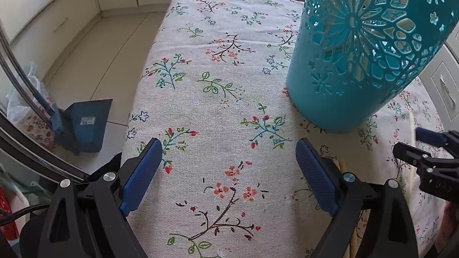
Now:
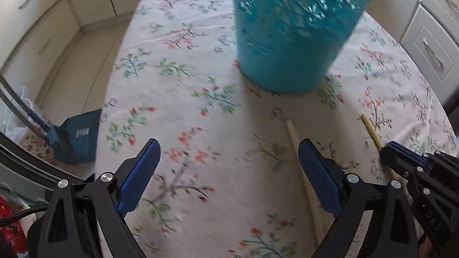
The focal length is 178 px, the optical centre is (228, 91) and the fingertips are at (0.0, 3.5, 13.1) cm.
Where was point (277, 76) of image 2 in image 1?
[333, 115]
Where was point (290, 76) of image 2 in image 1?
[344, 117]
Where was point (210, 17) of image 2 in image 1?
[255, 31]
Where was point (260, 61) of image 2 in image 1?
[320, 98]
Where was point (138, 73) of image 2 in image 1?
[175, 84]
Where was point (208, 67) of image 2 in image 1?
[256, 91]
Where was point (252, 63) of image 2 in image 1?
[309, 97]
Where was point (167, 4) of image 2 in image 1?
[207, 6]
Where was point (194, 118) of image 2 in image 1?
[242, 150]
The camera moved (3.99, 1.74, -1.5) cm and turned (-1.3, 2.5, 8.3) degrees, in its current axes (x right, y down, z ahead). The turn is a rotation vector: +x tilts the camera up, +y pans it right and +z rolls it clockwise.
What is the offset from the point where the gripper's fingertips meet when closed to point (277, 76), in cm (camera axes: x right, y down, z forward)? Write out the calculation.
In image 1: (333, 115)
Lens distortion: too large to triangulate
Depth by eye ≈ 14.4 cm
Right of the camera = (x - centre x) · depth / focal length = (277 - 228) · 14.4 / 178 = 4.0 cm
Down from the camera = (y - centre y) · depth / focal length = (76 - 91) · 14.4 / 178 = -1.2 cm
Offset = (right, down, depth) - fingertips = (4.0, -1.2, 14.4) - (0.0, 3.5, 13.1) = (4.0, -4.7, 1.3) cm
Would closing now pinch that exact spot? no
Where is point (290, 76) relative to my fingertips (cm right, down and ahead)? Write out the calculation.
In image 1: (344, 117)
Lens distortion: too large to triangulate
Depth by eye ≈ 14.0 cm
Right of the camera ≈ 5.1 cm
Down from the camera ≈ -1.2 cm
Offset = (right, down, depth) - fingertips = (5.1, -1.2, 14.0) - (0.0, 3.5, 13.1) = (5.1, -4.7, 0.9) cm
Would closing now pinch that exact spot? no
